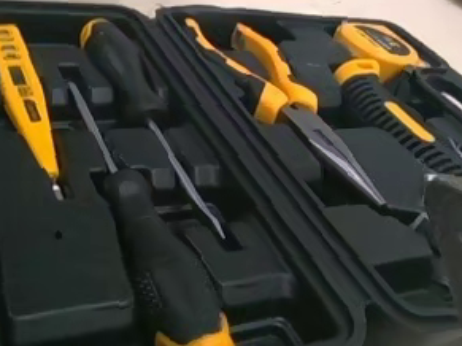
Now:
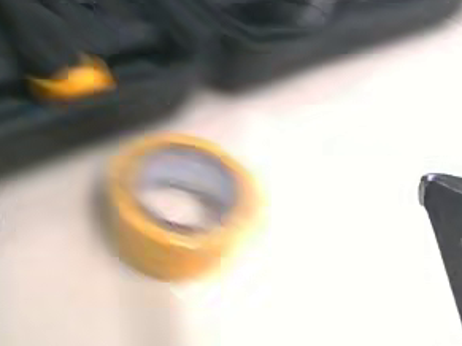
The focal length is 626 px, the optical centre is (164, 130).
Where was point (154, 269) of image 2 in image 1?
out of view
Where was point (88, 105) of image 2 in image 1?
out of view
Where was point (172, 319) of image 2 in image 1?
out of view
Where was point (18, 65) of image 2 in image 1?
[136, 308]
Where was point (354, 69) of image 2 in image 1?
out of view
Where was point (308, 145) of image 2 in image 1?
out of view
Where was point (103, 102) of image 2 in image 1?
out of view
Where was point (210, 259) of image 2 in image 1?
out of view
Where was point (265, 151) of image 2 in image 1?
out of view
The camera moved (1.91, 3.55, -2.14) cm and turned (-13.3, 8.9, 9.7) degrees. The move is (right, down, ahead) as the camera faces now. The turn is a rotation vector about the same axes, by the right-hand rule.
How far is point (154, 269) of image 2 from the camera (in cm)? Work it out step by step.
Same point in image 1: out of view, so can't triangulate
Depth by eye ≈ 18.4 cm
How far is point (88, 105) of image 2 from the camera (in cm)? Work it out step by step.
Same point in image 1: out of view, so can't triangulate
Depth by eye ≈ 19.8 cm
